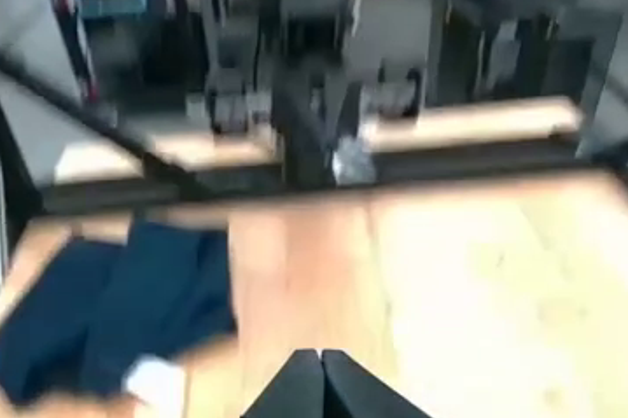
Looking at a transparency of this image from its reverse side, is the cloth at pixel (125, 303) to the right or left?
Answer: Right.
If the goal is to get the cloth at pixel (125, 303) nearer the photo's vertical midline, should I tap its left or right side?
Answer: Left.
